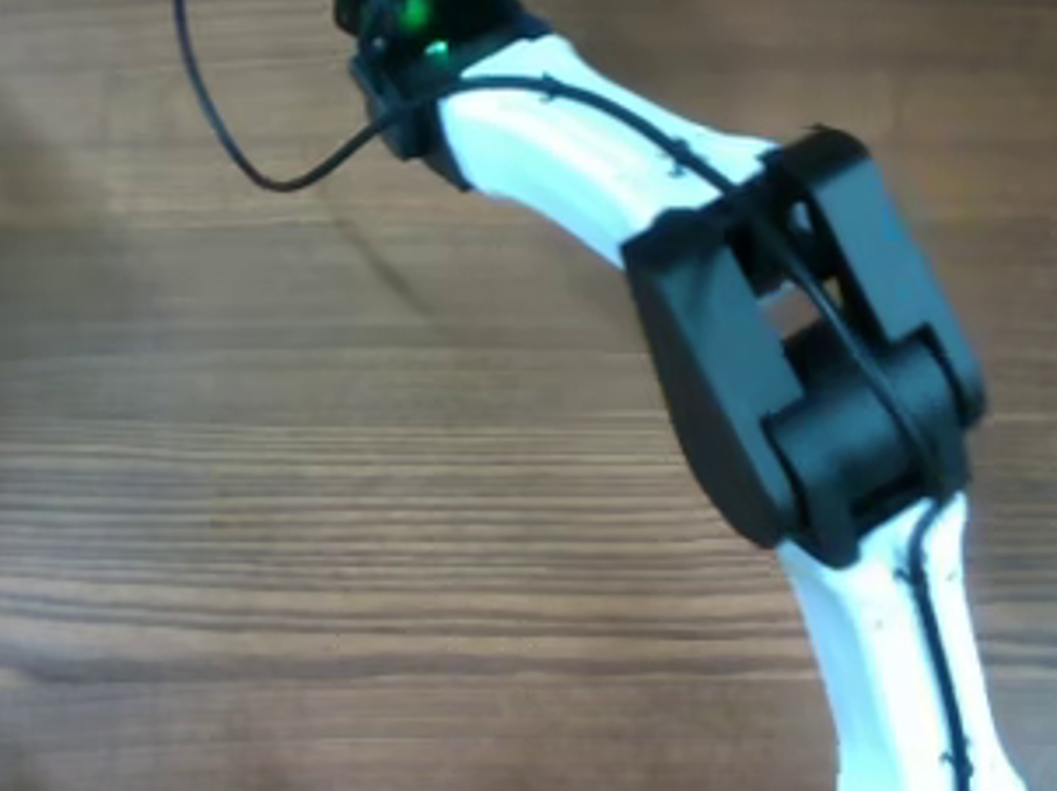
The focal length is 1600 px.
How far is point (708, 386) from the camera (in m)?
0.545
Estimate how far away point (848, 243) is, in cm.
55.3
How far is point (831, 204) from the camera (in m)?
0.552
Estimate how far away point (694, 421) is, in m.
0.573
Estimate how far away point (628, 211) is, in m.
0.585
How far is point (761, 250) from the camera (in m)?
0.584
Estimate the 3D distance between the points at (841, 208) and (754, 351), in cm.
5.9
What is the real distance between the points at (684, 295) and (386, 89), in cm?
24.1
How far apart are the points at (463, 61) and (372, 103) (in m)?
0.051
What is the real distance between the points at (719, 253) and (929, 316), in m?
0.081
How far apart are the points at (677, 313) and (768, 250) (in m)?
0.065
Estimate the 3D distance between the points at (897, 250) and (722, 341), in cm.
7.2
